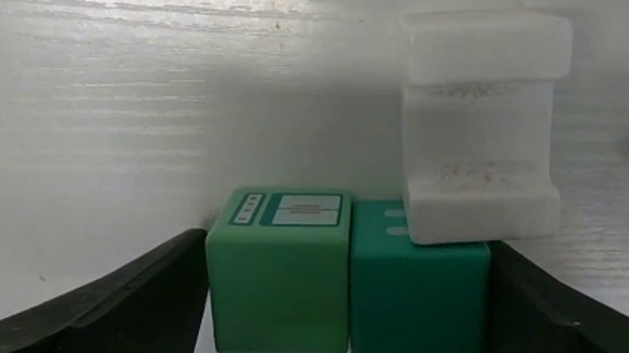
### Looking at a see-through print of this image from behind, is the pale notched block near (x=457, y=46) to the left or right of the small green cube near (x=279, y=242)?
left

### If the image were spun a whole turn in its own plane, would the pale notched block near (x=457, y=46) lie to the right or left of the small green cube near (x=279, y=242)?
right

